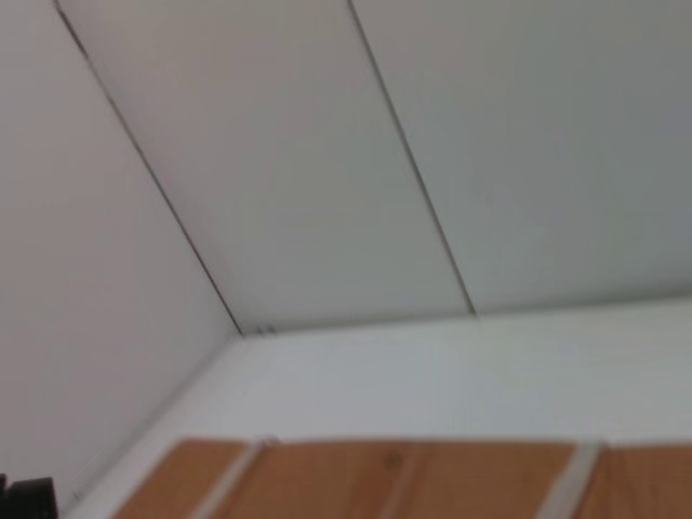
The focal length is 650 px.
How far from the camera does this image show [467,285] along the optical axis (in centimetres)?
75.8

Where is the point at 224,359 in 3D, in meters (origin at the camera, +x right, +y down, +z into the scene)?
(-0.196, 0.149, 0.995)

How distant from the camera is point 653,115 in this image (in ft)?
1.847

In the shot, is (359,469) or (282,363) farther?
(282,363)

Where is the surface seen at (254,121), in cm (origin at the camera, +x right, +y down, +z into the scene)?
(-12.0, -16.9, 79.5)

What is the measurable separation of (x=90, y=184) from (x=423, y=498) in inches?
24.97

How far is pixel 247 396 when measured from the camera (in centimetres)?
85.4

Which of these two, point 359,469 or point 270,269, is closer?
point 359,469

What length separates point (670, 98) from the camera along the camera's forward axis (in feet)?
1.804

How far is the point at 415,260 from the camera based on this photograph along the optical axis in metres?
0.777

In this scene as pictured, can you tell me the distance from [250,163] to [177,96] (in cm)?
12.6

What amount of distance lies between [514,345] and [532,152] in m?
0.204

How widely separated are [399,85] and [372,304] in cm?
29.6

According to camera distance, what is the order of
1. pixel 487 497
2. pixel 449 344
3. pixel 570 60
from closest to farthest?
1. pixel 487 497
2. pixel 570 60
3. pixel 449 344

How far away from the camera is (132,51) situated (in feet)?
2.754

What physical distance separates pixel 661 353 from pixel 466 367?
0.193 m

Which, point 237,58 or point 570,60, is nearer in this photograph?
point 570,60

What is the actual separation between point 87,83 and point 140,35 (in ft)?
0.398

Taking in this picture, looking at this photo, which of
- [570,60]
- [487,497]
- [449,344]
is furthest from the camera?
[449,344]

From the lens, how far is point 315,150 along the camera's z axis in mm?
771

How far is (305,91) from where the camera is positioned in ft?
2.413

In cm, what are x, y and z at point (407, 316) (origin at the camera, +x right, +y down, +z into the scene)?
(6.8, 7.0, 82.9)

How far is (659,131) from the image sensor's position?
1.861 ft
